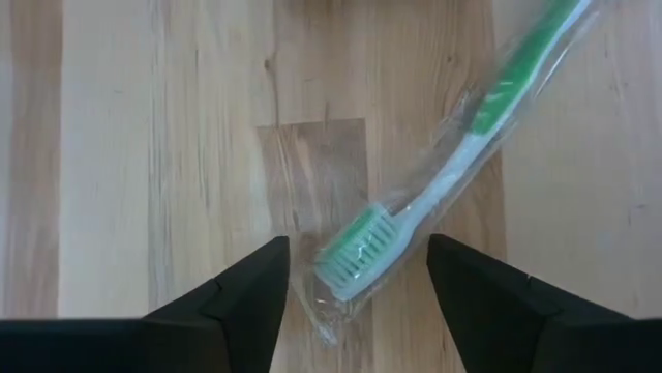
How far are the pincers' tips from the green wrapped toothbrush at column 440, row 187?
about 3.2 cm

